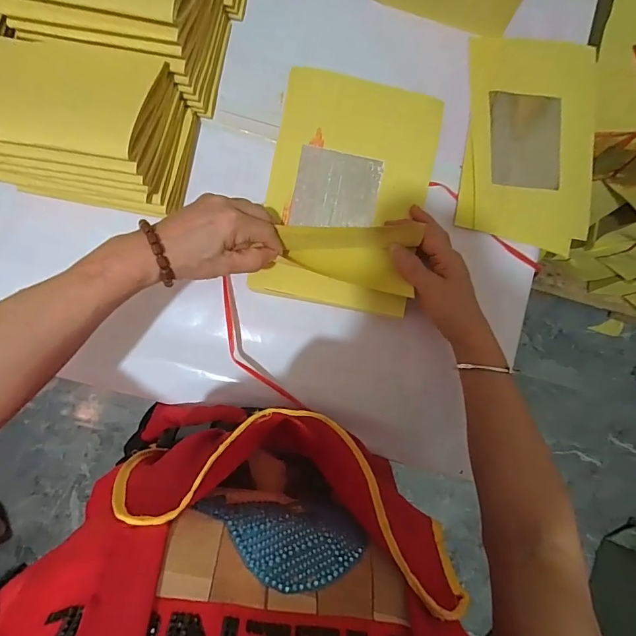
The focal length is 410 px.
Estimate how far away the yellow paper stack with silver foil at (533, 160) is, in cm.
47.9
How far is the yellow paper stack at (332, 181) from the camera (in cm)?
41.2
